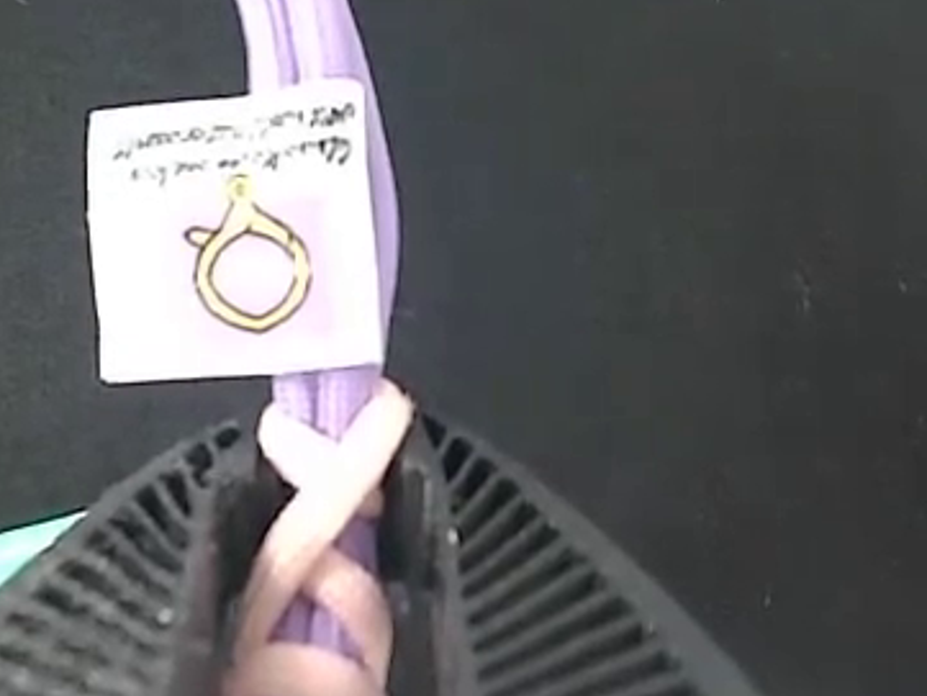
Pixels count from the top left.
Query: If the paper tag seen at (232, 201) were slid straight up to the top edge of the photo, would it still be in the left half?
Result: yes
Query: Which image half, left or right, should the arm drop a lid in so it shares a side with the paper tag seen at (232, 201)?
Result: left
